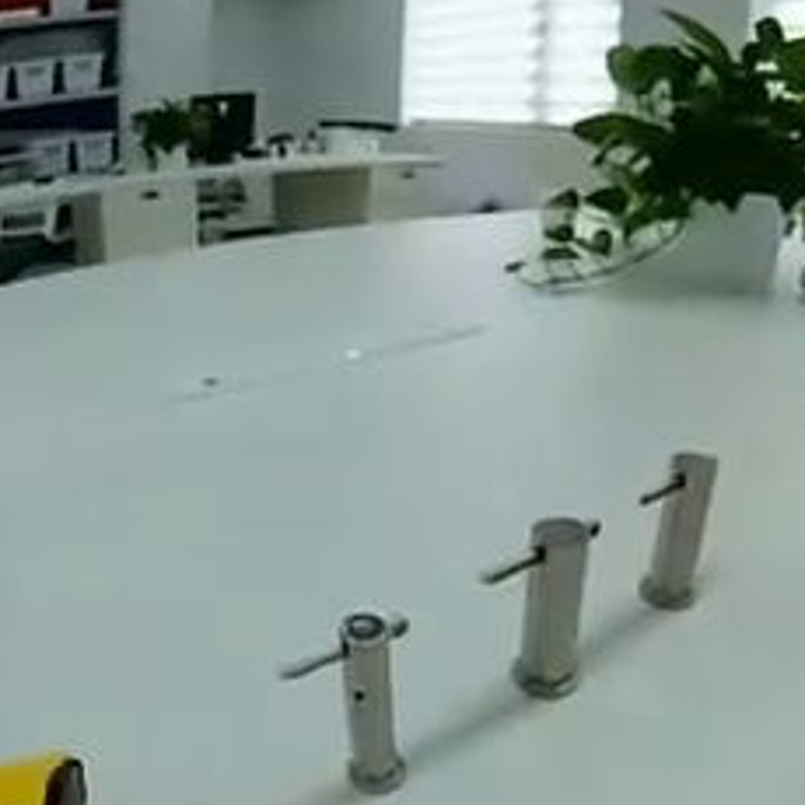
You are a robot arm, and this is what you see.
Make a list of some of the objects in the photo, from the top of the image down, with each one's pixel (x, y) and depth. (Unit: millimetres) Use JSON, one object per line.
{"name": "green potted plant", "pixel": [169, 131], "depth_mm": 3023}
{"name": "white storage bin", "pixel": [92, 152], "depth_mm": 4331}
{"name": "white cabinet", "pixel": [127, 218], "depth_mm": 2663}
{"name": "silver metal cylinder", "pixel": [670, 582], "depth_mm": 305}
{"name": "silver metal cylinder", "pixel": [547, 663], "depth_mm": 254}

